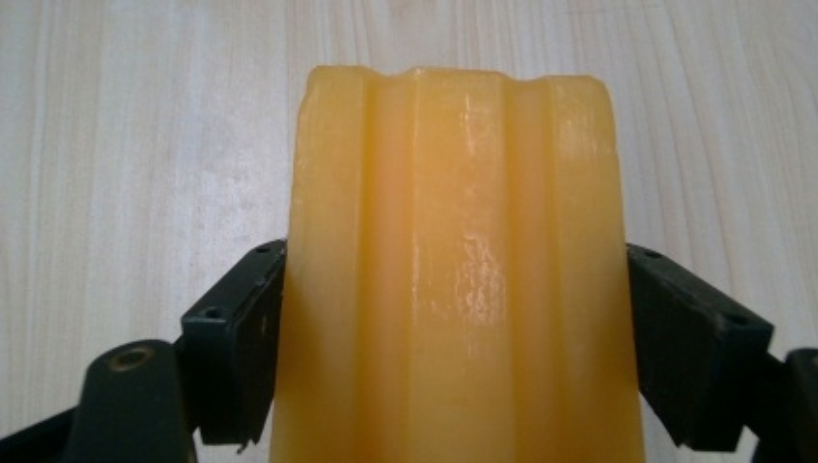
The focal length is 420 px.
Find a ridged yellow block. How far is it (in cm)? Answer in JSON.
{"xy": [456, 354], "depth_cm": 7.3}
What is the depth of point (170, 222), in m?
0.176
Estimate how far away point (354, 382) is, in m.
0.074
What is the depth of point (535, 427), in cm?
7.3
